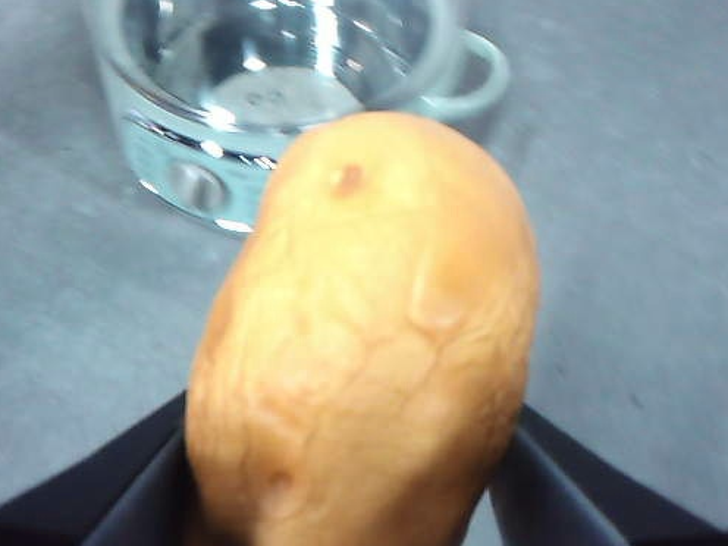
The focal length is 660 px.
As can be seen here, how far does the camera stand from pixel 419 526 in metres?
0.089

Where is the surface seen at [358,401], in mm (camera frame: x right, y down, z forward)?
(-1, 16, 83)

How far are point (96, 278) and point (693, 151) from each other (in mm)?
495

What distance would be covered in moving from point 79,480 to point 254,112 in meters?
0.488

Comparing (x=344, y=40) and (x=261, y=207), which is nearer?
(x=261, y=207)

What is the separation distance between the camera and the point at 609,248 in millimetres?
518

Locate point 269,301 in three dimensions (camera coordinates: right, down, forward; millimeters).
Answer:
(-13, 4, 87)

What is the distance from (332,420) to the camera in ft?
0.272

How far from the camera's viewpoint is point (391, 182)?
0.301 feet

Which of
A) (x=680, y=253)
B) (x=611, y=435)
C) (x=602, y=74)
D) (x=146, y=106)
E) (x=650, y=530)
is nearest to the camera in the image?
(x=650, y=530)

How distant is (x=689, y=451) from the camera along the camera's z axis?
0.444 meters

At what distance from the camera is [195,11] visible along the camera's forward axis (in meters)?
0.508

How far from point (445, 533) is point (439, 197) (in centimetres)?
4.7

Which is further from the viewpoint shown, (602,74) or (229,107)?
(602,74)

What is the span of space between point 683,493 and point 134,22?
0.477 meters

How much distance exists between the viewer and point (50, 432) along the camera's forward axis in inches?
16.28

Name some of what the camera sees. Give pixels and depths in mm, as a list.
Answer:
- potato [364, 366]: 83 mm

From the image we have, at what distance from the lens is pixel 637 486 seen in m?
0.095
